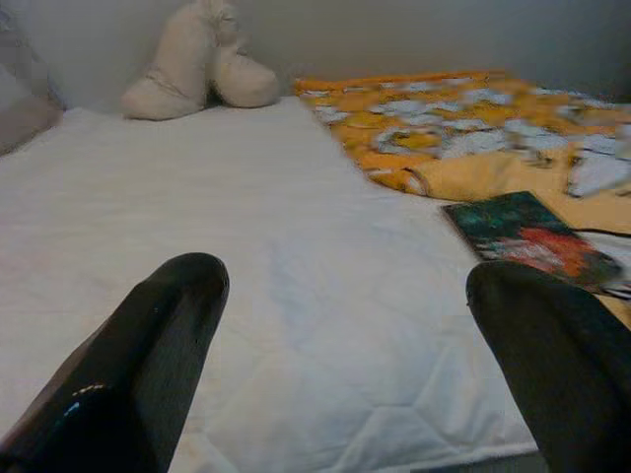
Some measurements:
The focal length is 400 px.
deeper of pixel 262,236 and pixel 73,317: pixel 262,236
pixel 517,168 depth (centimetres): 64
pixel 401,419 observed depth (centimetres): 36
measured depth of pixel 509,200 (centimetres): 58
pixel 551,135 distance to camera (centimetres): 84
distance camera to pixel 191,141 (centimetres): 93
